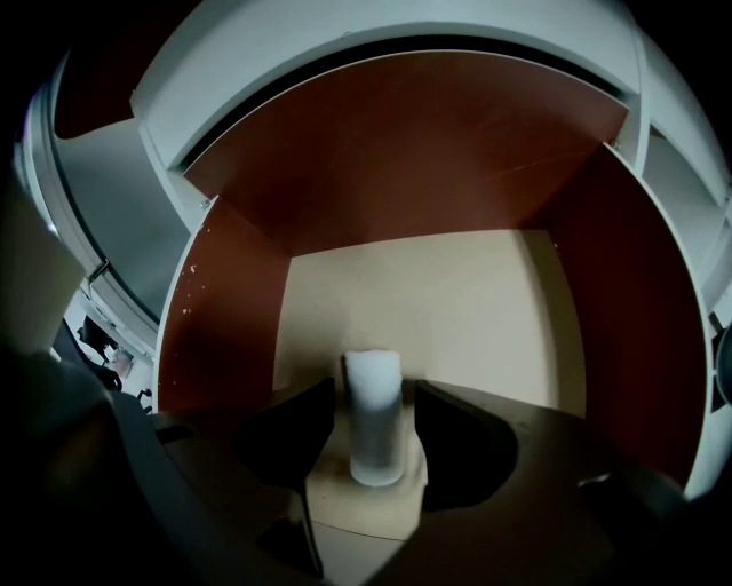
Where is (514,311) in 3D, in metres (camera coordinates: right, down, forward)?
(0.116, 0.016, 0.115)

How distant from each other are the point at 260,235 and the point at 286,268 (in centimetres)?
4.5

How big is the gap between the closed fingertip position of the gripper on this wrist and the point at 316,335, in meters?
0.059

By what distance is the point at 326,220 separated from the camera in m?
0.137

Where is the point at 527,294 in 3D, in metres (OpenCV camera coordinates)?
(0.133, 0.002, 0.115)

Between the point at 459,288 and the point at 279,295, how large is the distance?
16.8cm

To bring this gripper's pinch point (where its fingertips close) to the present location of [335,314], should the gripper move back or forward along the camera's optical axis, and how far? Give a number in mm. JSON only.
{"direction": "forward", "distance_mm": 42}

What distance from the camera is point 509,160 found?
0.079 meters

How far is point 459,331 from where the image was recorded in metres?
0.121

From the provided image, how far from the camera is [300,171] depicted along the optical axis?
0.094 meters

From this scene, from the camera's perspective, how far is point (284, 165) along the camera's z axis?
0.290ft

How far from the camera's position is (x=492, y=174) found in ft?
0.299

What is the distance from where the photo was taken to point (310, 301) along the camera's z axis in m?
0.159

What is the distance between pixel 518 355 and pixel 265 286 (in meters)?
0.224

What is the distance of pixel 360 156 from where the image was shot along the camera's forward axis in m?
0.088

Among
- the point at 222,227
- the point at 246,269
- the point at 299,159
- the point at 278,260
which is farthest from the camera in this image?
the point at 278,260

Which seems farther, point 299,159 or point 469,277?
point 469,277

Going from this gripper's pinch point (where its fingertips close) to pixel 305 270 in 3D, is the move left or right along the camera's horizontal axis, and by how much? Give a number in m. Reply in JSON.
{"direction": "left", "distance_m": 0.059}

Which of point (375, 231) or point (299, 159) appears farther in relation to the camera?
point (375, 231)

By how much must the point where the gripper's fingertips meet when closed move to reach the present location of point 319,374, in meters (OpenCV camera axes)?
(-0.035, 0.016, 0.027)

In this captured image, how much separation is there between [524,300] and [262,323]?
229mm

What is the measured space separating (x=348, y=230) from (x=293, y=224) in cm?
4.9

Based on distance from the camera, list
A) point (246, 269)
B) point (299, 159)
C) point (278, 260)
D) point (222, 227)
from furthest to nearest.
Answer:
point (278, 260) > point (246, 269) > point (222, 227) > point (299, 159)

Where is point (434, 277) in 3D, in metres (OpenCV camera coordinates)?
(0.054, -0.013, 0.139)

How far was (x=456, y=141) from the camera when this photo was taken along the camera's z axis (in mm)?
76

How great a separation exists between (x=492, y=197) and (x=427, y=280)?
0.087 metres

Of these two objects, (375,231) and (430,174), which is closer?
(430,174)
